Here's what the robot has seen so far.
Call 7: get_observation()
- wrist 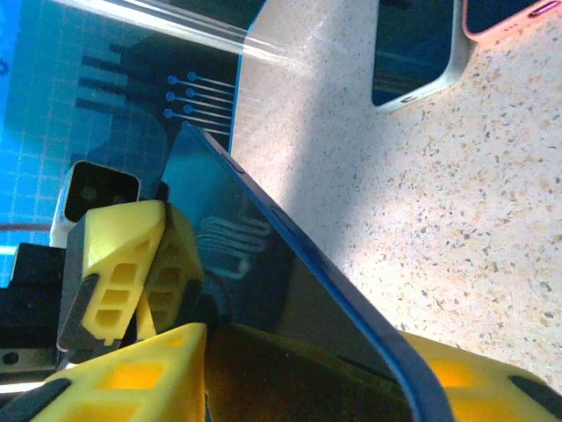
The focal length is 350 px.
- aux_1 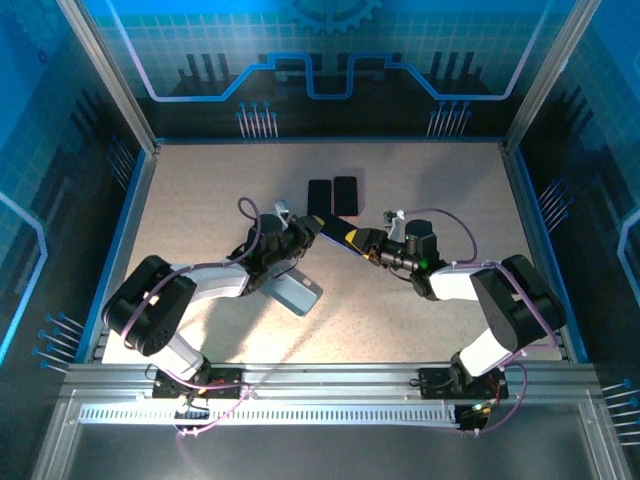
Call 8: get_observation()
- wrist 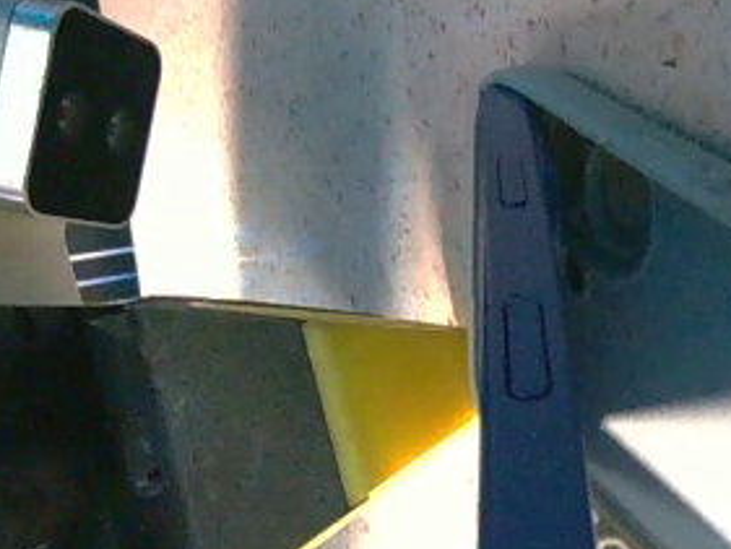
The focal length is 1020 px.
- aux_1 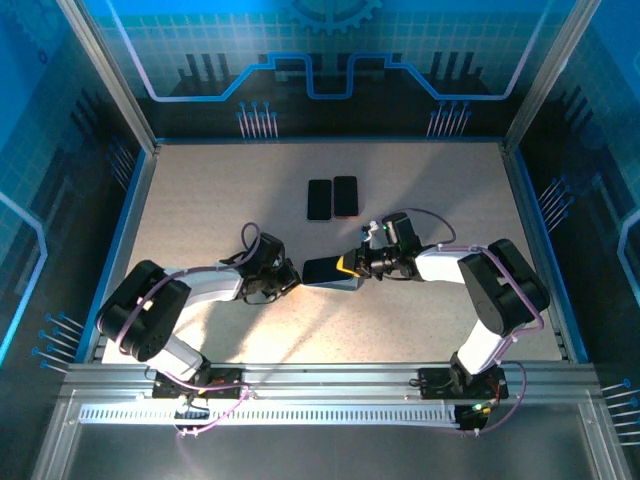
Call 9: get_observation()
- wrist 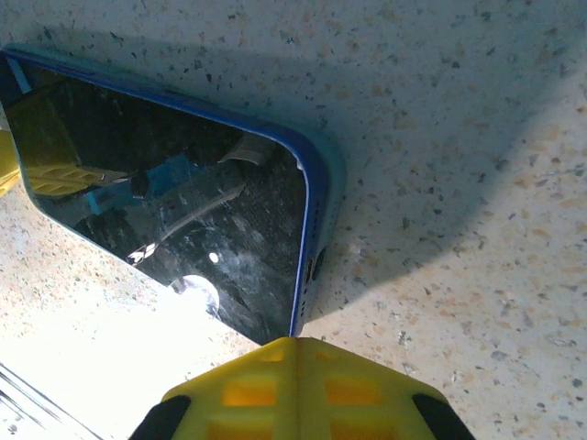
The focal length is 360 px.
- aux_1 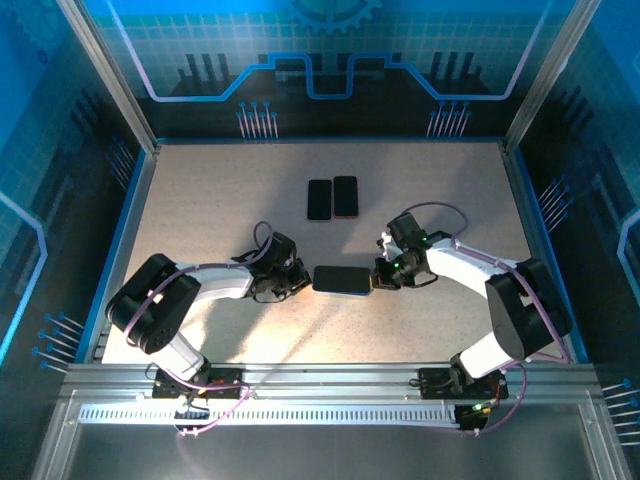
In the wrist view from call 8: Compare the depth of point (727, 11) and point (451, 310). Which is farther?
point (451, 310)
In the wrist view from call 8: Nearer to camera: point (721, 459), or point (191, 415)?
point (721, 459)
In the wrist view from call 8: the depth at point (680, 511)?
15.1 centimetres
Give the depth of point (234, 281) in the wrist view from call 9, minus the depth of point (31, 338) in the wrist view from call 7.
-3.7 centimetres
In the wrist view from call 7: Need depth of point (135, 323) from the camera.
16.4 centimetres
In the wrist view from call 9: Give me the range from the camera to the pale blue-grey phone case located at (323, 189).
9.5 centimetres
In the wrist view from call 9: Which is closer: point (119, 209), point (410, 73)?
point (410, 73)
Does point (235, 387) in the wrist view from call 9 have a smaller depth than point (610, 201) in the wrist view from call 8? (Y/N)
Y
